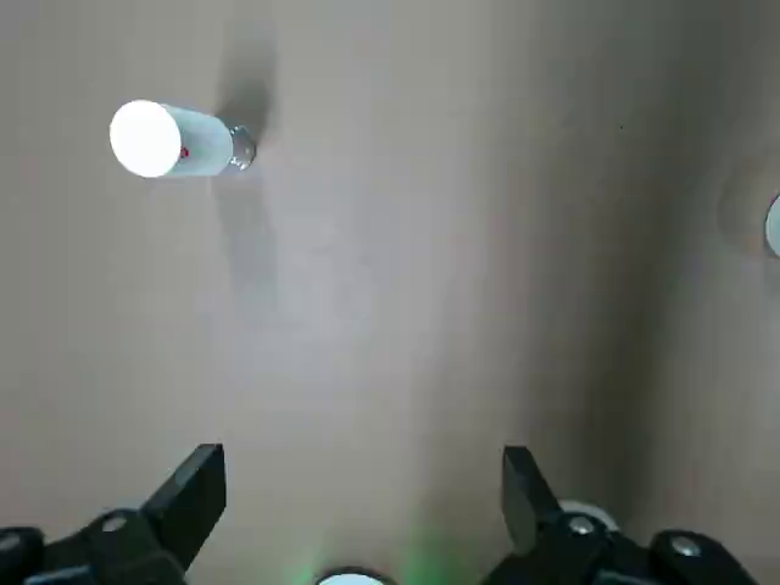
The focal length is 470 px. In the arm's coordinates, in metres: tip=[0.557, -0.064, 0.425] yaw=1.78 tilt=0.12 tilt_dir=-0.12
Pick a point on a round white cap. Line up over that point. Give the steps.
Round white cap: pixel (144, 134)
Going straight down, the gripper lands at: (404, 256)
Error right in the image: about -0.201 m
Error up in the image: about 0.128 m
Image right, in the arm's axes = (cos(yaw), sin(yaw)) = (cos(1.78), sin(1.78)) = (-0.208, 0.978)
Image up, in the arm's axes = (-sin(yaw), cos(yaw)) = (-0.978, -0.208)
Move = error right * image right + error up * image up = -0.201 * (-0.208, 0.978) + 0.128 * (-0.978, -0.208) = (-0.083, -0.223) m
Target = tip + move = (0.557, -0.064) + (-0.083, -0.223) = (0.474, -0.287) m
Length of the move = sqrt((-0.083)^2 + (-0.223)^2) = 0.238 m
Lined up to begin with (within 0.02 m)? 0.238 >= 0.02, so no
